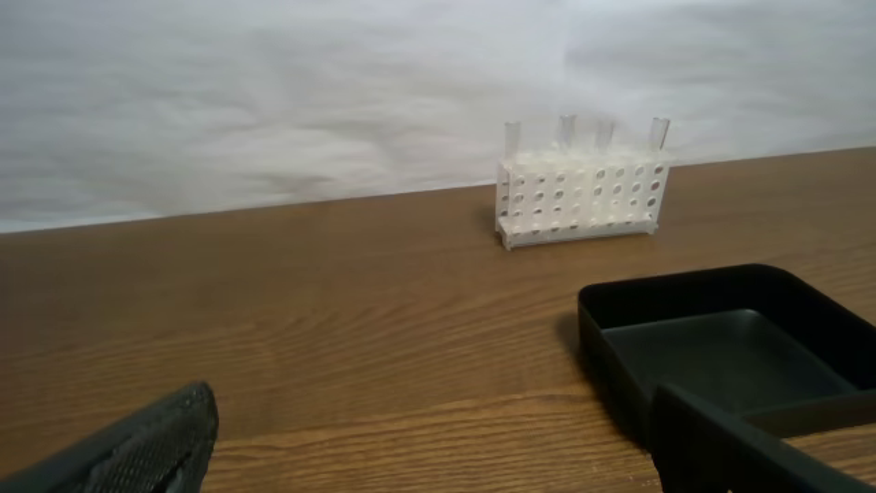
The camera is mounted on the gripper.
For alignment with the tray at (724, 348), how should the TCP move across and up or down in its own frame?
0.218 metres right / 0.150 metres down
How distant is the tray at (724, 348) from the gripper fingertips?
0.343 metres
